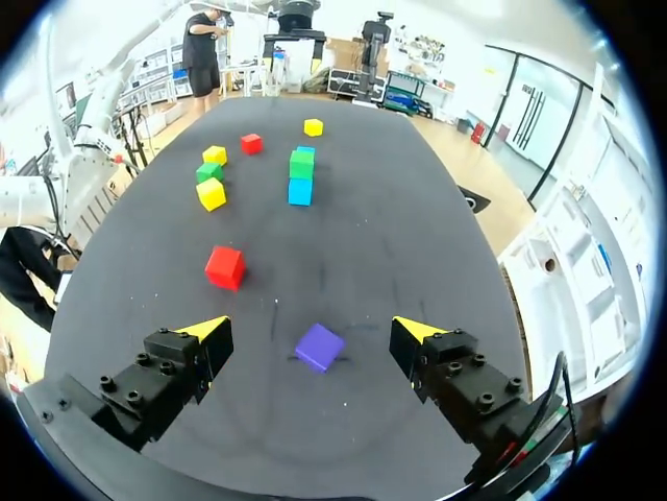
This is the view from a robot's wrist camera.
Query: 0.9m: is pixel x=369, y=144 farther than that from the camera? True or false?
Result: false
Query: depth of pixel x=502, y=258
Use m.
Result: around 1.166m
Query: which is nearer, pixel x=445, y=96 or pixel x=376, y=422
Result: pixel x=376, y=422
